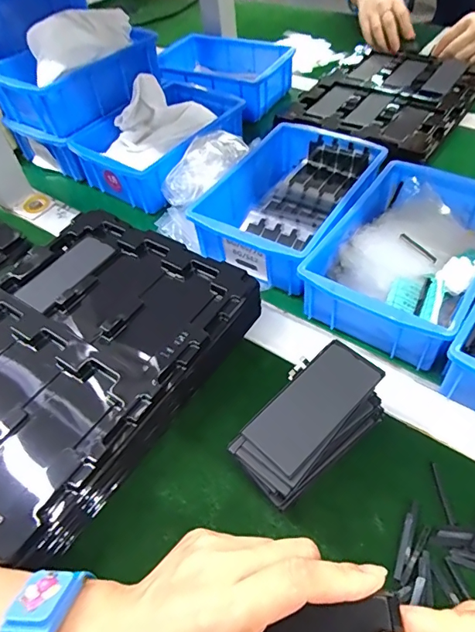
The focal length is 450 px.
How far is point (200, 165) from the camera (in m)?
0.50
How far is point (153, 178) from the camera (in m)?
0.55
